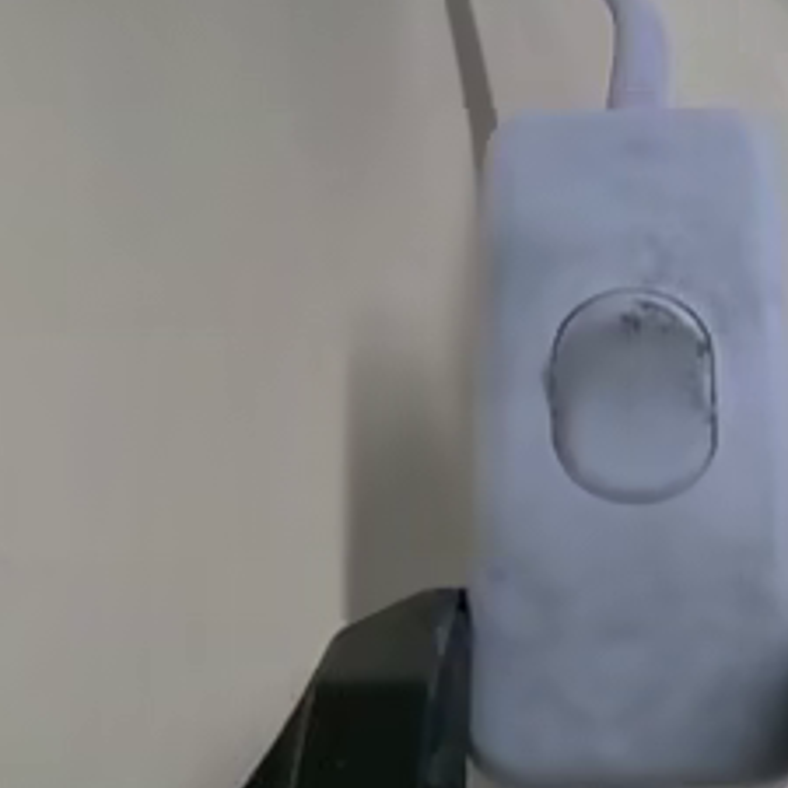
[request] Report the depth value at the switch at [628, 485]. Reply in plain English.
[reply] Looks like 3.8 inches.
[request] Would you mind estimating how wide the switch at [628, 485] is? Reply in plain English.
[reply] Just about 0.5 inches.
